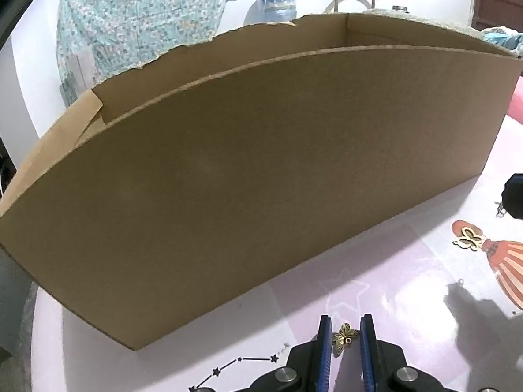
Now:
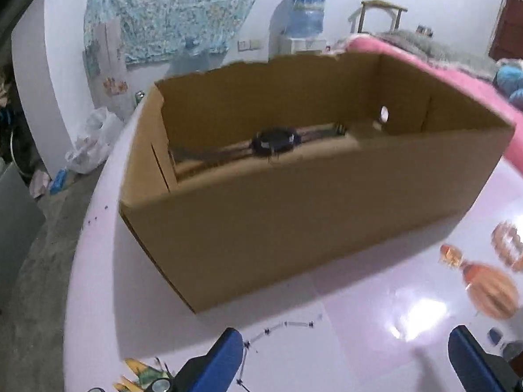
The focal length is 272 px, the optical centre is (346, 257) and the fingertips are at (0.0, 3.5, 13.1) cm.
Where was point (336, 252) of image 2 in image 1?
[303, 249]
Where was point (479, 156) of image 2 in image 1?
[485, 93]
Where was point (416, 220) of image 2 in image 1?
[414, 192]
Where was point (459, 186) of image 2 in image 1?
[464, 138]
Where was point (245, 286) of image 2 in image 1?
[183, 311]
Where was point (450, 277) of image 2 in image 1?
[471, 264]
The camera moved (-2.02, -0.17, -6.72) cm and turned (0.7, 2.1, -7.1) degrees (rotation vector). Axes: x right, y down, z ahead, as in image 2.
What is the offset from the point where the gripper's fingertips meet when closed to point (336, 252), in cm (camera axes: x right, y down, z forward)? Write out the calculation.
Match in image 1: (303, 249)
Lens distortion: small
Corrected for the turn = (303, 249) rotated by (-0.7, -2.1, 7.1) degrees = (294, 246)
Shift in x = 294 - 336 = -42 px
Pixels from centre = 294 - 346 = -52 px
Depth = (focal length * move right - pixels from centre * move ahead) / shift = (272 * (-2.02) - (-52) * (-6.72)) / (-42) = (-549.44 - 349.44) / (-42) = -898.88 / (-42) = 21.4 cm
Right of the camera = (x - centre x) * depth / focal length = (336 - 346) * 21.4 / 272 = -0.8 cm
Down from the camera = (y - centre y) * depth / focal length = (252 - 257) * 21.4 / 272 = -0.4 cm
From the fingertips = (right, down, depth) - fingertips = (-0.8, -0.4, 21.4) - (0.0, 3.5, 13.1) = (-0.8, -3.9, 8.3) cm
If I closed now, would that point be between the fingertips? no
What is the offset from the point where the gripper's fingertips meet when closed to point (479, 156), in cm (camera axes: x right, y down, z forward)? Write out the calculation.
Match in image 1: (485, 93)
Lens distortion: too large to triangulate
Depth ~ 19.7 cm
Right of the camera ~ 11.1 cm
Down from the camera ~ -8.5 cm
From the fingertips = (right, down, depth) - fingertips = (11.1, -8.5, 19.7) - (0.0, 3.5, 13.1) = (11.1, -12.0, 6.6) cm
If I closed now, would that point be between the fingertips? no
